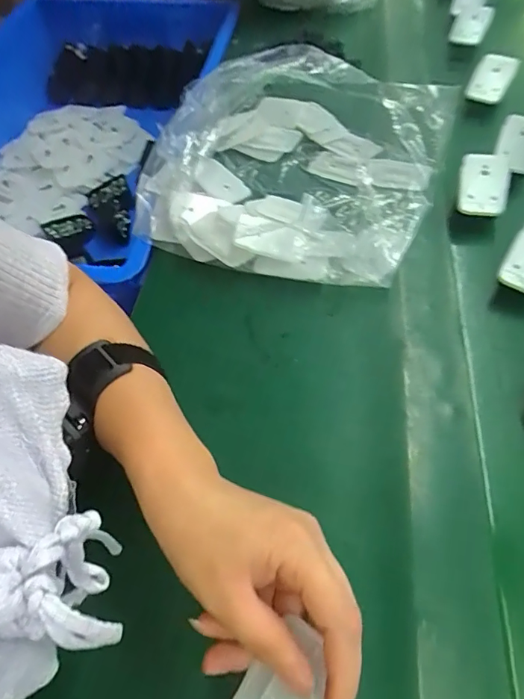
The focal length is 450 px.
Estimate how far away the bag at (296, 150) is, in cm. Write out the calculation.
Opposite edges: (162, 129), (429, 206)
Actual size ≈ 28.6 cm
Size in pixels = sqrt((429 - 162)^2 + (206 - 129)^2) = 278 px
Depth = focal length * actual size / size in pixels = 450 * 28.6 / 278 = 46.3 cm
